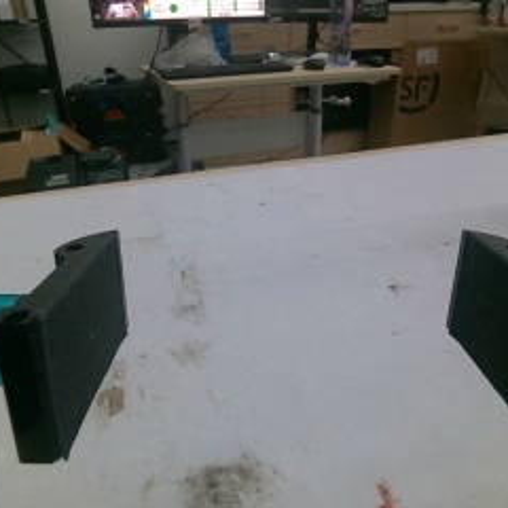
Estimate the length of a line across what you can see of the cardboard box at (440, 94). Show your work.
Real span ≈ 58.0 cm
Opposite edges: (373, 94), (479, 94)
Span in the image = 479 - 373 = 106 px
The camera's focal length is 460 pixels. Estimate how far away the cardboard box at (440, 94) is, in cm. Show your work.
Depth = focal length × real span / span in the image = 460 × 58.0 / 106 = 251.7 cm
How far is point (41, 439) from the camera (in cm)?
6.8
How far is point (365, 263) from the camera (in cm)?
29.8
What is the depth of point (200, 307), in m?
0.26
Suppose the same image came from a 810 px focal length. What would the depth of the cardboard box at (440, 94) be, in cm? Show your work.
Depth = focal length × real span / span in the image = 810 × 58.0 / 106 = 443.2 cm
